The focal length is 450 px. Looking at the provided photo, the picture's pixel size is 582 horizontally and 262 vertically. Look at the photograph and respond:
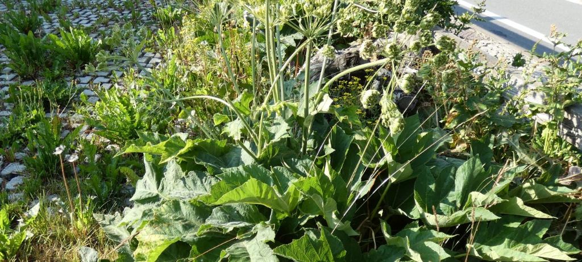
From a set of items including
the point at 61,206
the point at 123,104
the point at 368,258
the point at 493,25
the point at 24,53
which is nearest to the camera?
the point at 368,258

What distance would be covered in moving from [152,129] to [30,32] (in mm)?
2305

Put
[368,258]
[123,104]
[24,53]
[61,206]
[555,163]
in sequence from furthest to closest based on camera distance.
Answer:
[24,53]
[123,104]
[61,206]
[555,163]
[368,258]

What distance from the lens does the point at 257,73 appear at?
12.3ft

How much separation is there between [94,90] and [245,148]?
94.4 inches

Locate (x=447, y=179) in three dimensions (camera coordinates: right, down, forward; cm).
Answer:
(73, 23, 210)

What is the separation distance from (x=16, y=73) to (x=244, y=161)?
364 cm

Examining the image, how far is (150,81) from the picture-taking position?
3.83 m

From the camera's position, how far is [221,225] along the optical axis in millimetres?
1886

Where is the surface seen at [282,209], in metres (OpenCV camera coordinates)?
(-0.04, 0.35, 1.96)

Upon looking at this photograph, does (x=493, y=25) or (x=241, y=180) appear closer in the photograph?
(x=241, y=180)

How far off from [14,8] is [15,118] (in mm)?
3702

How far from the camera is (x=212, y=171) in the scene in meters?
2.21

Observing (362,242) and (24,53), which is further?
(24,53)

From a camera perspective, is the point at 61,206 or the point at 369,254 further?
the point at 61,206

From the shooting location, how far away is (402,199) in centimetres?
225

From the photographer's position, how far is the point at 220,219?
1.95 m

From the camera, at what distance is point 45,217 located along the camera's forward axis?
271cm

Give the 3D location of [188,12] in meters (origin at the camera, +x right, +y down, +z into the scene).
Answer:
(-1.40, -1.63, 6.14)

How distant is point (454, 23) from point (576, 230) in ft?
10.5

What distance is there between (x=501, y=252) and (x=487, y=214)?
0.17m

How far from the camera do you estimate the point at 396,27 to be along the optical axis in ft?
5.77

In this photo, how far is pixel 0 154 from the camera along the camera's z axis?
3.42 metres
